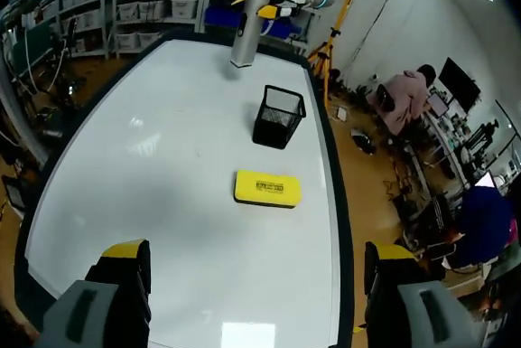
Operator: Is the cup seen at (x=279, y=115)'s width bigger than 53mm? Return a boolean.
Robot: true
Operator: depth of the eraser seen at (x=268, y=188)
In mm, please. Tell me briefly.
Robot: Maybe 302mm.
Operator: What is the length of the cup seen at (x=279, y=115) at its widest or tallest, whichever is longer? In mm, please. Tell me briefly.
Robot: Around 120mm long.
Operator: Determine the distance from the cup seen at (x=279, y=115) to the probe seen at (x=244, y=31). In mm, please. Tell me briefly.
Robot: About 210mm apart.
